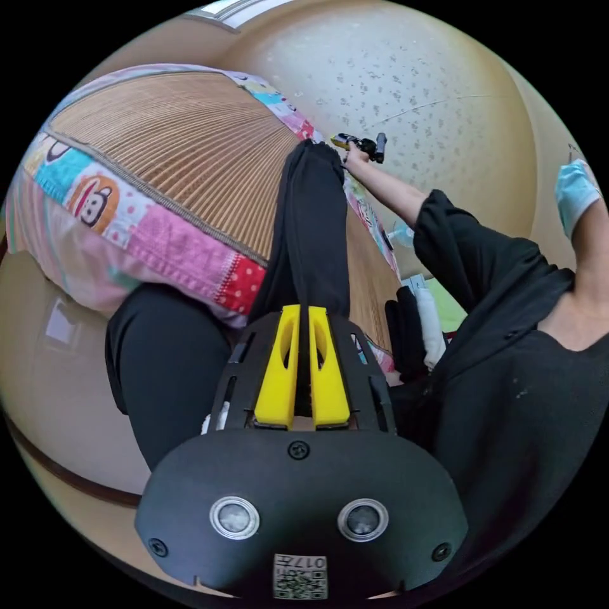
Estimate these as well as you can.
depth excess of pixel (432,360) over pixel (181,217) - 33.9 centimeters
pixel (206,282) camera depth - 14.1 centimeters
closer: pixel (247,178) or pixel (200,198) - pixel (200,198)
pixel (401,350) distance to camera - 51.8 centimeters
pixel (453,309) distance from viewpoint - 153.9 centimeters
Distance (pixel (453,309), pixel (181,217)) - 219.1 centimeters
